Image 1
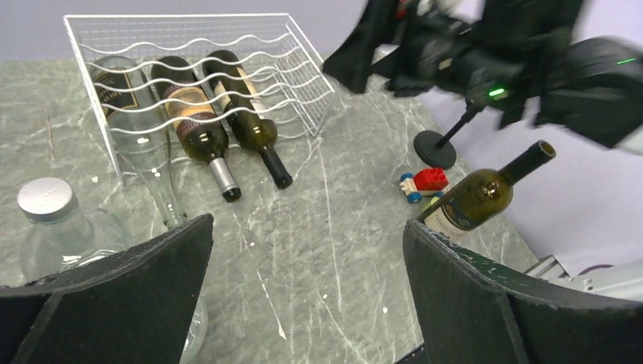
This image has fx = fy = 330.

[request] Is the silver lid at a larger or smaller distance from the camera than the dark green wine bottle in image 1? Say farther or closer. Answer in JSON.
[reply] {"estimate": "closer"}
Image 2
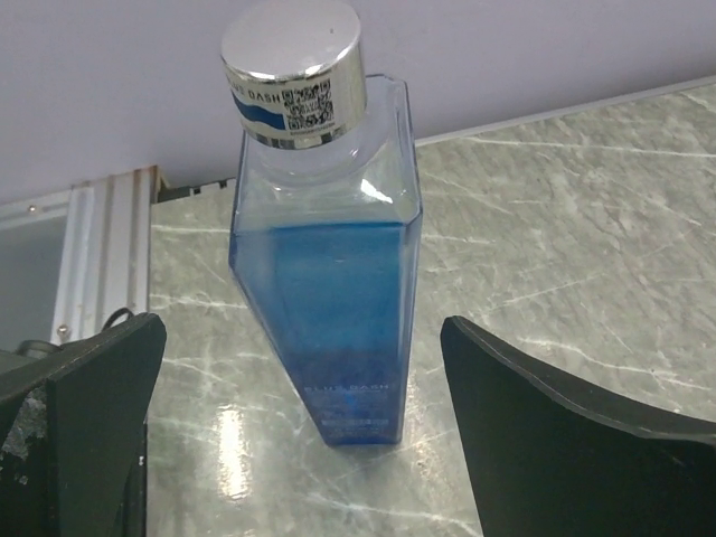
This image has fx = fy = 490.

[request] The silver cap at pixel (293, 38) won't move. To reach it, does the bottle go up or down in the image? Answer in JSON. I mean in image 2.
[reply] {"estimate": "up"}
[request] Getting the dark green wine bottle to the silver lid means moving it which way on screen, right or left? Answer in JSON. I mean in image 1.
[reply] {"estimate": "left"}
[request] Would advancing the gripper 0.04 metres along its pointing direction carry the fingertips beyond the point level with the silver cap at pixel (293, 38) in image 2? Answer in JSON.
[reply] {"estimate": true}
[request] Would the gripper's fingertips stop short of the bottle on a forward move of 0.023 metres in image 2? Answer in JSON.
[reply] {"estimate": false}
